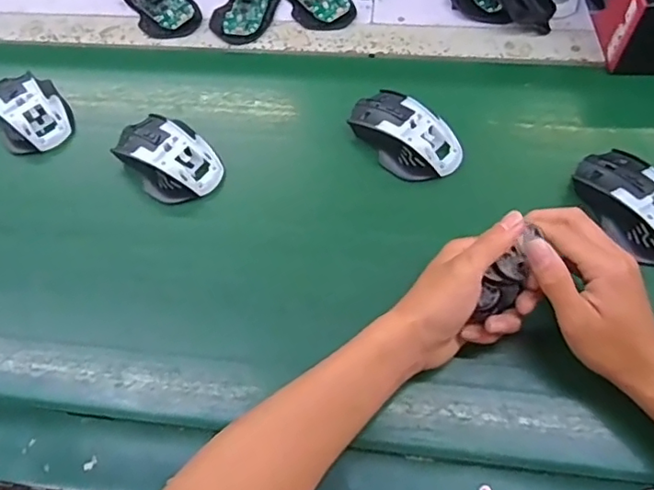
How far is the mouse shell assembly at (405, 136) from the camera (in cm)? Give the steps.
Opposite edges: (365, 97), (446, 176)
Physical span ≈ 11.0 cm
Span in pixels = sqrt((446 - 365)^2 + (176 - 97)^2) = 113 px
Focal length ≈ 560 px
Depth = focal length * physical span / span in pixels = 560 * 11.0 / 113 = 54.5 cm
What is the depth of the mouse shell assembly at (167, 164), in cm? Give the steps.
Opposite edges: (139, 121), (202, 197)
Physical span ≈ 9.6 cm
Span in pixels = sqrt((202 - 139)^2 + (197 - 121)^2) = 99 px
Depth = focal length * physical span / span in pixels = 560 * 9.6 / 99 = 54.3 cm
